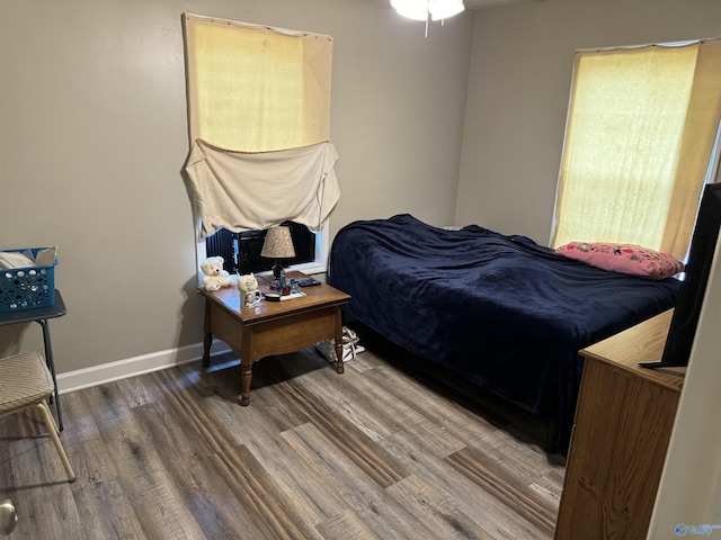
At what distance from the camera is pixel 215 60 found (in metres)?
2.66

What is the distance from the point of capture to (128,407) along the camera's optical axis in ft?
8.22

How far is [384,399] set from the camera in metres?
2.68

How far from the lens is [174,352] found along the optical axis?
296 centimetres

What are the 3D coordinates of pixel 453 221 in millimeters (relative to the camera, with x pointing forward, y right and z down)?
(4266, 824, -435)

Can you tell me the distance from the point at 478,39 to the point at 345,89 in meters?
1.34

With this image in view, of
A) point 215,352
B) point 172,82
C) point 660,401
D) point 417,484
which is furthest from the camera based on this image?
point 215,352

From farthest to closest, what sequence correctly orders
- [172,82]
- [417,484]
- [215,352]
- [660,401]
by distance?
[215,352]
[172,82]
[417,484]
[660,401]

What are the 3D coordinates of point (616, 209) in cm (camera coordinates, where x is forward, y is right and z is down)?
(321, 171, -40)

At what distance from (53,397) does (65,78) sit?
159 cm

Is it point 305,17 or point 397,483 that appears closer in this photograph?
point 397,483

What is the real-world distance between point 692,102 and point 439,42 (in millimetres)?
1749

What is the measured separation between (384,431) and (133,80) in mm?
2200

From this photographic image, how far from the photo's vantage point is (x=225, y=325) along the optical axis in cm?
273

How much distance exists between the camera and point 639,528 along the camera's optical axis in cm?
130

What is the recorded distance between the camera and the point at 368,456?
2.20m

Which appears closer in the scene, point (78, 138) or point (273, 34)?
point (78, 138)

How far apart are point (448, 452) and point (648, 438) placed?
3.72 feet

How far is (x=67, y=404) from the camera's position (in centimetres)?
251

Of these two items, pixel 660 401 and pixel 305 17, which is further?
pixel 305 17

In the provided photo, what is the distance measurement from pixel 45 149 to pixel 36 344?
3.29 feet

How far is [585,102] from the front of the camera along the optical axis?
328 centimetres

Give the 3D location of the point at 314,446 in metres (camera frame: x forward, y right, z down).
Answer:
(2.26, -0.21, 0.83)
